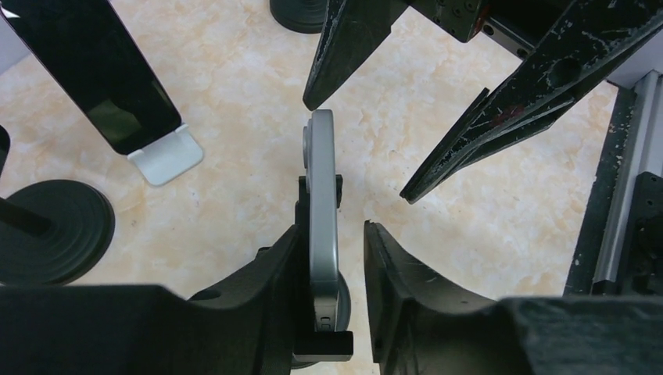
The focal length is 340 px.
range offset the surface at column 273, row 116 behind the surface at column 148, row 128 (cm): 9.5
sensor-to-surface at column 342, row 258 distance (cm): 36.5
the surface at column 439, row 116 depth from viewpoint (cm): 46.1
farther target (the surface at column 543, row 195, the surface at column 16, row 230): surface at column 543, row 195
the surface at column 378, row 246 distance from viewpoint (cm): 11.6
